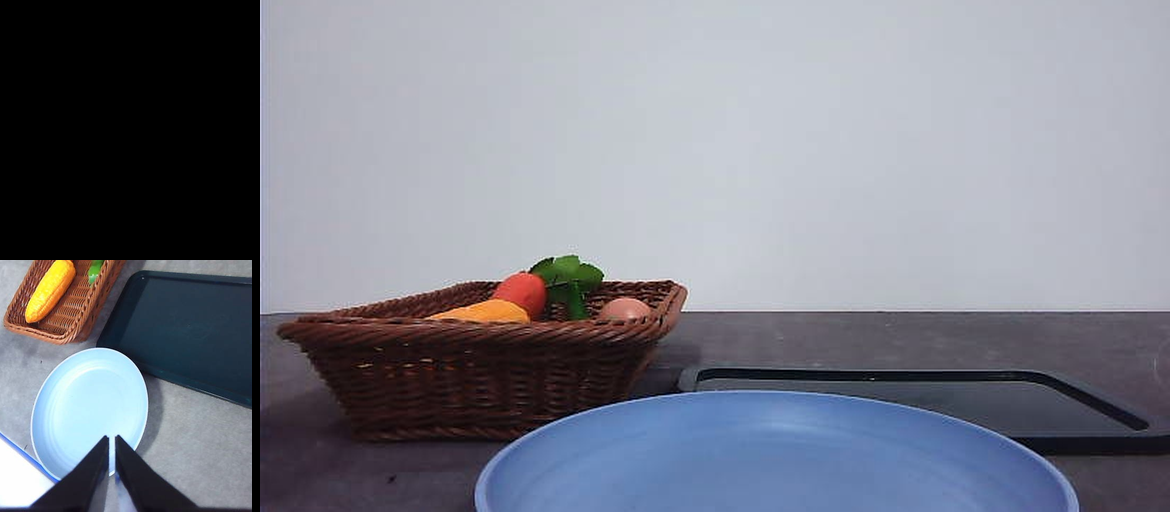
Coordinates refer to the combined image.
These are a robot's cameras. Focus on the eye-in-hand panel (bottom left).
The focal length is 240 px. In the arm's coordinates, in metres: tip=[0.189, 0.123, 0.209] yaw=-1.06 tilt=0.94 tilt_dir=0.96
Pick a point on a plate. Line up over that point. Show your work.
Plate: pixel (91, 407)
Where the gripper would land: (192, 474)
Gap right in the image ≈ -0.137 m
Gap up in the image ≈ 0.099 m
Image right, in the arm's axes = (cos(yaw), sin(yaw)) = (cos(-1.06), sin(-1.06)) = (0.489, -0.872)
Image up, in the arm's axes = (-sin(yaw), cos(yaw)) = (0.872, 0.489)
Move = gap right · image right + gap up · image up = -0.137 · (0.489, -0.872) + 0.099 · (0.872, 0.489) = (0.019, 0.168) m
New position = tip + move = (0.189, 0.123) + (0.019, 0.168) = (0.208, 0.291) m
Length of the move = √(0.019² + 0.168²) = 0.169 m
Lined up before moving (within 0.02 m)? 0.169 ≥ 0.02, so no
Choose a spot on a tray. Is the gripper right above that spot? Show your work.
Tray: pixel (201, 333)
Where the gripper would land: (192, 474)
Gap right in the image ≈ 0.037 m
Gap up in the image ≈ 0.171 m
Image right, in the arm's axes = (cos(yaw), sin(yaw)) = (cos(-1.06), sin(-1.06)) = (0.489, -0.872)
Image up, in the arm's axes = (-sin(yaw), cos(yaw)) = (0.872, 0.489)
Move = gap right · image right + gap up · image up = 0.037 · (0.489, -0.872) + 0.171 · (0.872, 0.489) = (0.167, 0.051) m
New position = tip + move = (0.189, 0.123) + (0.167, 0.051) = (0.356, 0.174) m
Length of the move = √(0.167² + 0.051²) = 0.175 m
Lined up (within 0.02 m)? 0.175 ≥ 0.02, so no
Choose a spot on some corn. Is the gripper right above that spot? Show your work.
Corn: pixel (50, 289)
Where the gripper would land: (192, 474)
Gap right in the image ≈ -0.196 m
Gap up in the image ≈ 0.316 m
Image right, in the arm's axes = (cos(yaw), sin(yaw)) = (cos(-1.06), sin(-1.06)) = (0.489, -0.872)
Image up, in the arm's axes = (-sin(yaw), cos(yaw)) = (0.872, 0.489)
Move = gap right · image right + gap up · image up = -0.196 · (0.489, -0.872) + 0.316 · (0.872, 0.489) = (0.180, 0.325) m
New position = tip + move = (0.189, 0.123) + (0.180, 0.325) = (0.369, 0.448) m
Length of the move = √(0.180² + 0.325²) = 0.372 m
Lined up (within 0.02 m)? 0.372 ≥ 0.02, so no
